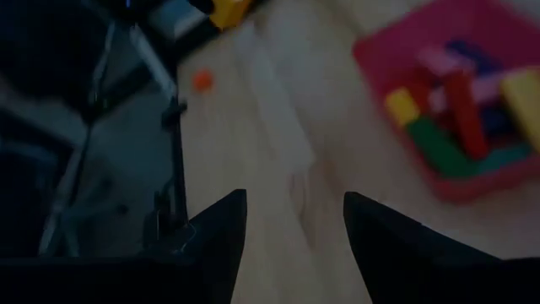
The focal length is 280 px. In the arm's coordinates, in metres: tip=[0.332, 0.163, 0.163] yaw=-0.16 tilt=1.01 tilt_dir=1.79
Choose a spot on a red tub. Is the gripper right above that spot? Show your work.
Red tub: pixel (478, 21)
Going straight down, the gripper lands at: (384, 265)
Offset right in the picture: about 0.135 m
Offset up in the picture: about 0.209 m
Picture right, in the arm's axes = (cos(yaw), sin(yaw)) = (cos(-0.16), sin(-0.16)) = (0.987, -0.159)
Picture up, in the arm's axes = (-sin(yaw), cos(yaw)) = (0.159, 0.987)
Move = offset right * picture right + offset up * picture up = 0.135 * (0.987, -0.159) + 0.209 * (0.159, 0.987) = (0.166, 0.185) m
Goal = tip + move = (0.332, 0.163) + (0.166, 0.185) = (0.498, 0.348) m
Distance to move = sqrt(0.166^2 + 0.185^2) = 0.249 m
Lined up (within 0.02 m)? 0.249 >= 0.02, so no
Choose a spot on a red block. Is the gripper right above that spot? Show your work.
Red block: pixel (458, 80)
Going straight down, the gripper lands at: (384, 265)
Offset right in the picture: about 0.095 m
Offset up in the picture: about 0.129 m
Picture right, in the arm's axes = (cos(yaw), sin(yaw)) = (cos(-0.16), sin(-0.16)) = (0.987, -0.159)
Picture up, in the arm's axes = (-sin(yaw), cos(yaw)) = (0.159, 0.987)
Move = offset right * picture right + offset up * picture up = 0.095 * (0.987, -0.159) + 0.129 * (0.159, 0.987) = (0.114, 0.112) m
Goal = tip + move = (0.332, 0.163) + (0.114, 0.112) = (0.446, 0.275) m
Distance to move = sqrt(0.114^2 + 0.112^2) = 0.160 m
Lined up (within 0.02 m)? 0.160 >= 0.02, so no
